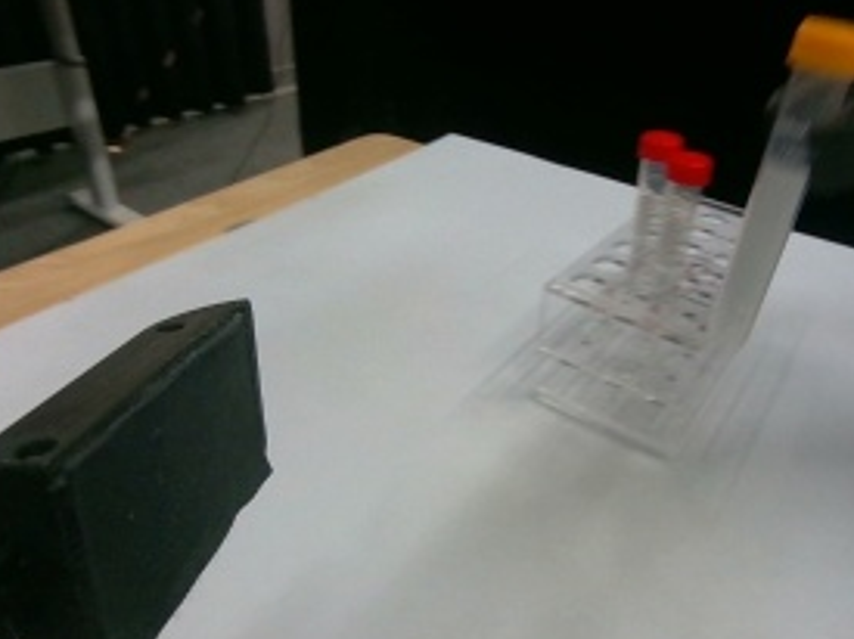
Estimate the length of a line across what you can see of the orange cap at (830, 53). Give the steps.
Real span: about 1.5 cm
Endpoints: (826, 75), (837, 21)
Apparent span = sqrt((837 - 826)^2 + (75 - 21)^2) = 55 px
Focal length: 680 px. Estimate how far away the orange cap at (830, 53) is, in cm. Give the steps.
Distance = focal length * real span / apparent span = 680 * 1.5 / 55 = 18.5 cm
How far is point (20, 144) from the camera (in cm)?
194.5
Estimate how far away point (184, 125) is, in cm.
232.6
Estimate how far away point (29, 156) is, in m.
1.986
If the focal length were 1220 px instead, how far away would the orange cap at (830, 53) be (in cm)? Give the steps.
Distance = focal length * real span / apparent span = 1220 * 1.5 / 55 = 33.3 cm
